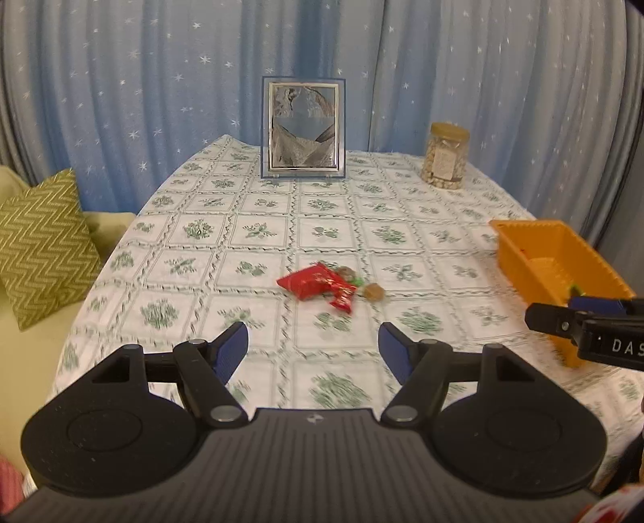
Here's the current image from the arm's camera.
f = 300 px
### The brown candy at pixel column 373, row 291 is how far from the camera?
351 millimetres

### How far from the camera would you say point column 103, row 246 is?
807 millimetres

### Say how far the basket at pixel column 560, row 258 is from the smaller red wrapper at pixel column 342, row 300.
434 millimetres

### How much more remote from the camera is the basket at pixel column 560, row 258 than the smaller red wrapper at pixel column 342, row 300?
89 millimetres

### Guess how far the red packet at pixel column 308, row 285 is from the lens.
333 millimetres

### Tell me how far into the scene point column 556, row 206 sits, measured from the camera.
1043 millimetres

